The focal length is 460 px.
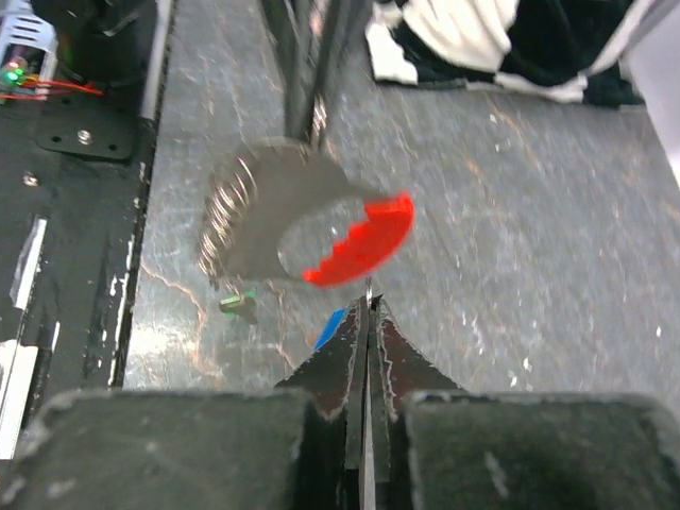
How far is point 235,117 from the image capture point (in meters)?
0.453

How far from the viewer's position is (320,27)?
0.479 ft

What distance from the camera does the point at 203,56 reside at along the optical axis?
1.555 ft

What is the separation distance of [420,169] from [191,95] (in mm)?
242

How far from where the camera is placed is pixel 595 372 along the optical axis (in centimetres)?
45.3

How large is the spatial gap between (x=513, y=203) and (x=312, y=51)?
426mm

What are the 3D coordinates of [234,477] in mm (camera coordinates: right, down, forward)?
(-7, 14, 30)

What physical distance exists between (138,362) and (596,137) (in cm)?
63.1

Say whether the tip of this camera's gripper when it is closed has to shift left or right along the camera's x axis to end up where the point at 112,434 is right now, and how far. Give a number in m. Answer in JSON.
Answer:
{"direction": "left", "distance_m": 0.025}

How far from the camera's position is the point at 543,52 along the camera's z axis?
20.68 inches

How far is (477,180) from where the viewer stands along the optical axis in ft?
1.697

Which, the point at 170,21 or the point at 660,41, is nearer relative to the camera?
the point at 170,21

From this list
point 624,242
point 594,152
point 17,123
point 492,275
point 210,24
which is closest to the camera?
point 17,123

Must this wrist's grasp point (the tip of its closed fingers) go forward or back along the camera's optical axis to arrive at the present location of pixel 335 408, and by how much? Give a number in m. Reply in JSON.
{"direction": "back", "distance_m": 0.086}

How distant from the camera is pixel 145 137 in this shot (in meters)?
0.416

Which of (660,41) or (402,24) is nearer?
(402,24)

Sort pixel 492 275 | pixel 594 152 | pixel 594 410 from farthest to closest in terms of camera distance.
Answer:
pixel 594 152 → pixel 492 275 → pixel 594 410

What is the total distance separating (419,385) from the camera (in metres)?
0.078

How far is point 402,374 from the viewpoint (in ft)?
0.275

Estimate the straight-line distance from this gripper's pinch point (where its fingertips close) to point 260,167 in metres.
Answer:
0.067

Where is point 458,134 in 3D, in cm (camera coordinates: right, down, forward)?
(14.2, -14.4, 54.0)

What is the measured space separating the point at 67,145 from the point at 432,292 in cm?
33.6

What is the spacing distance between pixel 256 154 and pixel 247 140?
0.958ft

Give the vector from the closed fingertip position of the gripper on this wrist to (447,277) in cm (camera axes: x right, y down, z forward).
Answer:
(9.7, 0.5, 29.8)

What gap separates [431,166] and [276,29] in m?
0.360

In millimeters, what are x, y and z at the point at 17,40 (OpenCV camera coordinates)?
(-280, -186, 419)

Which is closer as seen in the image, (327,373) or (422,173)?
(327,373)
